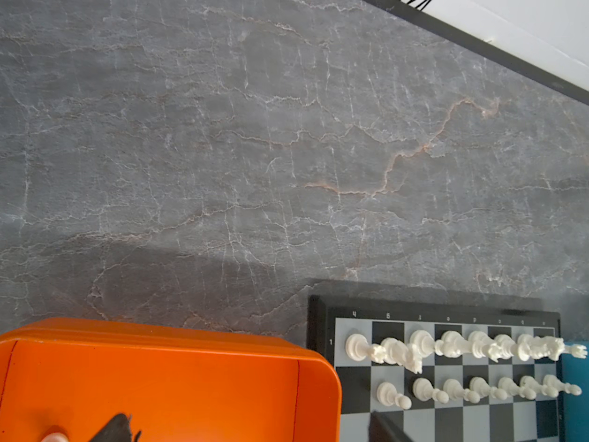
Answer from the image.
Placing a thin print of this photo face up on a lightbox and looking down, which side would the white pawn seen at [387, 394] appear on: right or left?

right

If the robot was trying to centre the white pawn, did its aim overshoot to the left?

yes

